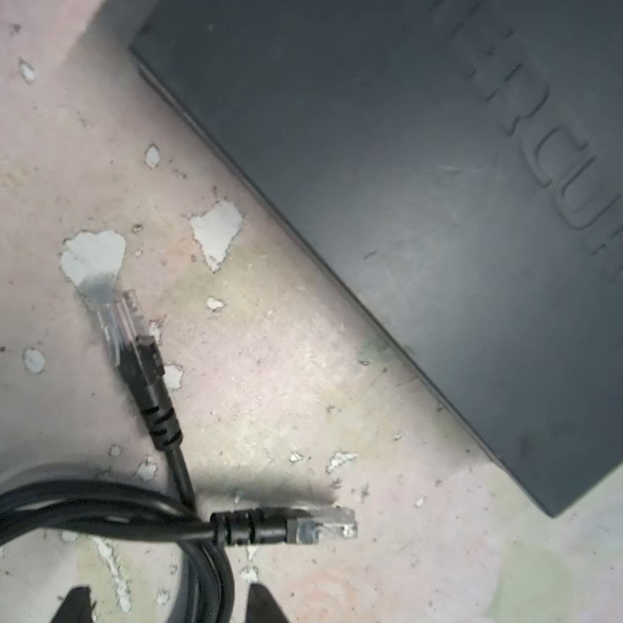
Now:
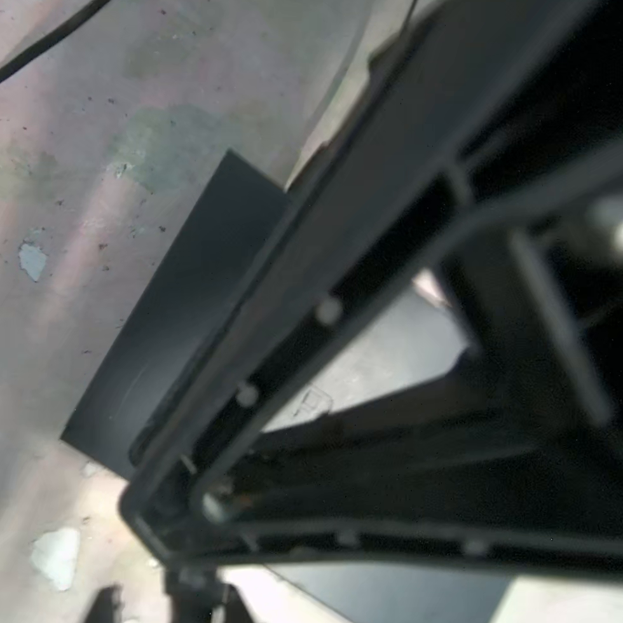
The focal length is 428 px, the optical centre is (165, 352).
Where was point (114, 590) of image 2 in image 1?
[155, 327]
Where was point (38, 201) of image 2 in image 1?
out of view
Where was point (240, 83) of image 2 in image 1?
out of view
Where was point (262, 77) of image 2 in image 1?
out of view
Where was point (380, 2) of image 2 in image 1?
out of view
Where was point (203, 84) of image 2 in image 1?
out of view
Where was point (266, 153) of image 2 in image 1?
out of view
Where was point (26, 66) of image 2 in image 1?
out of view
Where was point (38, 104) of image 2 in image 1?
out of view
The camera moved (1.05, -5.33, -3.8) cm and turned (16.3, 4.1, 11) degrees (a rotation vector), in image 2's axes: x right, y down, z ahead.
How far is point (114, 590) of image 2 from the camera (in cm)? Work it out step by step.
In image 1: (155, 327)
Lens distortion: small, but non-square pixels can throw off triangulation
Estimated depth ≈ 16.2 cm
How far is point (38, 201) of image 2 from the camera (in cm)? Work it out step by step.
In image 1: out of view, so can't triangulate
Estimated depth ≈ 16.0 cm
